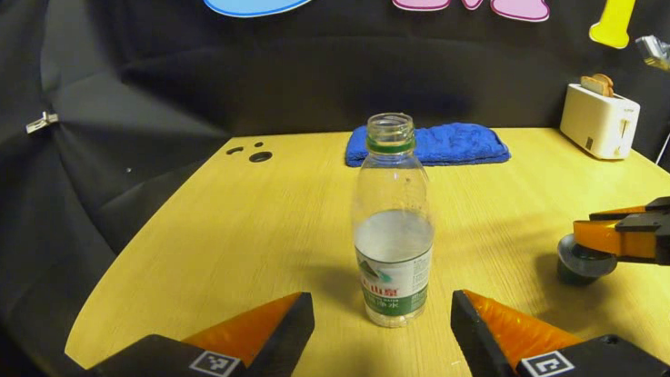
Determine whether the spot at pixel (501, 369) or the dark teacup at (578, 269) is closer to the camera. -> spot at pixel (501, 369)
Determine whether the spot at pixel (148, 104) or the spot at pixel (341, 348) is closer to the camera. -> spot at pixel (341, 348)
Determine whether the spot at pixel (498, 288) or the spot at pixel (274, 226) is closer to the camera. -> spot at pixel (498, 288)
Determine whether the spot at pixel (165, 173) or the spot at pixel (464, 1) is closer to the camera. -> spot at pixel (464, 1)
Distance from the dark teacup at (578, 269) to the spot at pixel (464, 1), in centimeters? Leave out the unit. -> 57.4
